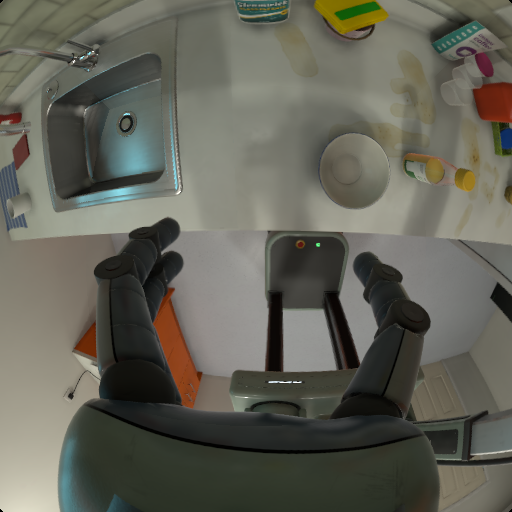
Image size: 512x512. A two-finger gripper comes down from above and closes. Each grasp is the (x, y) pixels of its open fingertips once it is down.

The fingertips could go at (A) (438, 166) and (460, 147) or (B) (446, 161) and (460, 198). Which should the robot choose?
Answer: B

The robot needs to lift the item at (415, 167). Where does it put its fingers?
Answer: [[449, 159], [463, 194]]

